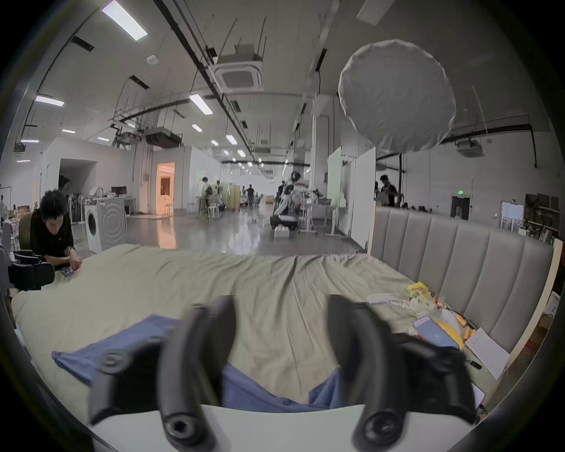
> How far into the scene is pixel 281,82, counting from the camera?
429 centimetres, roughly.
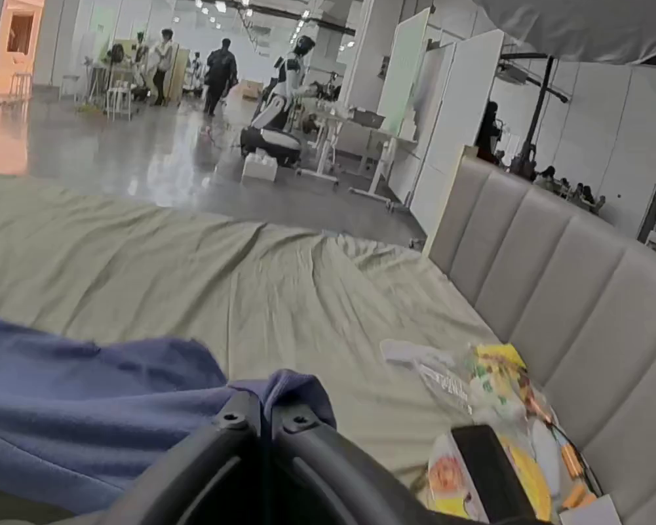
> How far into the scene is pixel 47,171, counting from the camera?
232 centimetres, roughly.
